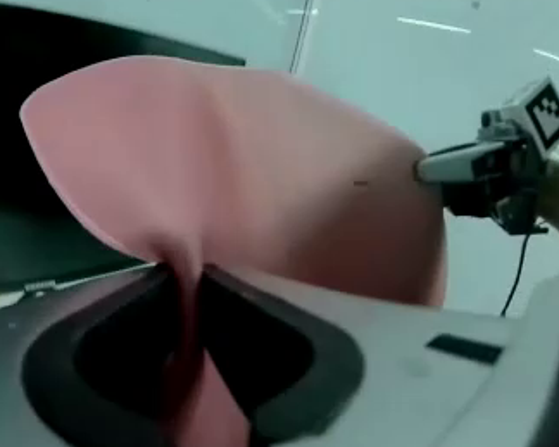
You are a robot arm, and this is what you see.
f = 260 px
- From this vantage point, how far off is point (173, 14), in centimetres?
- 36.4cm.
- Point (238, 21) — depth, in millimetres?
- 505mm.
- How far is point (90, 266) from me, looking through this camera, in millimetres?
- 335mm.
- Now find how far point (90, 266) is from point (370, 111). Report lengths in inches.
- 30.8in.
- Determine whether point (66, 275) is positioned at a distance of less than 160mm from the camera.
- No.
